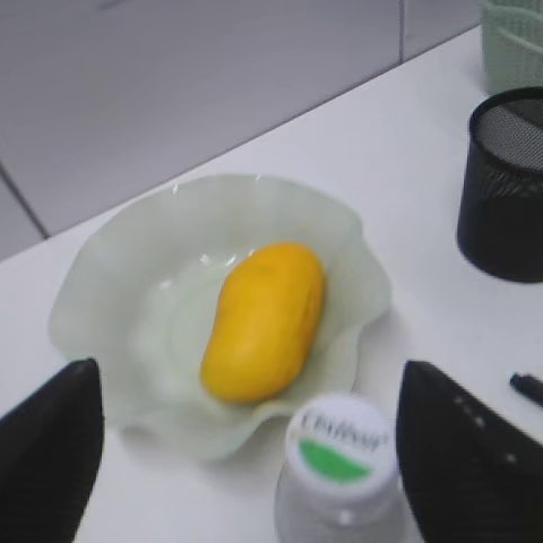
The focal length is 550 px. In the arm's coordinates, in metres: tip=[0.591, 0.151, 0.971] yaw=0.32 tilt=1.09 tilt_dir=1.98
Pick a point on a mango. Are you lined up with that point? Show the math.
Mango: pixel (263, 321)
Going straight down, the gripper lands at: (283, 522)
Offset right in the picture: about -0.013 m
Offset up in the picture: about 0.127 m
Picture right, in the arm's axes = (cos(yaw), sin(yaw)) = (cos(0.32), sin(0.32)) = (0.949, 0.315)
Picture up, in the arm's axes = (-sin(yaw), cos(yaw)) = (-0.315, 0.949)
Move = offset right * picture right + offset up * picture up = -0.013 * (0.949, 0.315) + 0.127 * (-0.315, 0.949) = (-0.052, 0.116) m
Goal = tip + move = (0.591, 0.151) + (-0.052, 0.116) = (0.539, 0.267) m
Distance to move = sqrt((-0.052)^2 + 0.116^2) = 0.127 m
Lined up (within 0.02 m)? 0.127 >= 0.02, so no
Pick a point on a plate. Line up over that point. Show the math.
Plate: pixel (98, 293)
Going straight down, the gripper lands at: (283, 522)
Offset right in the picture: about -0.126 m
Offset up in the picture: about 0.175 m
Picture right, in the arm's axes = (cos(yaw), sin(yaw)) = (cos(0.32), sin(0.32)) = (0.949, 0.315)
Picture up, in the arm's axes = (-sin(yaw), cos(yaw)) = (-0.315, 0.949)
Move = offset right * picture right + offset up * picture up = -0.126 * (0.949, 0.315) + 0.175 * (-0.315, 0.949) = (-0.175, 0.126) m
Goal = tip + move = (0.591, 0.151) + (-0.175, 0.126) = (0.416, 0.277) m
Distance to move = sqrt((-0.175)^2 + 0.126^2) = 0.216 m
Lined up already (within 0.02 m)? 0.216 >= 0.02, so no
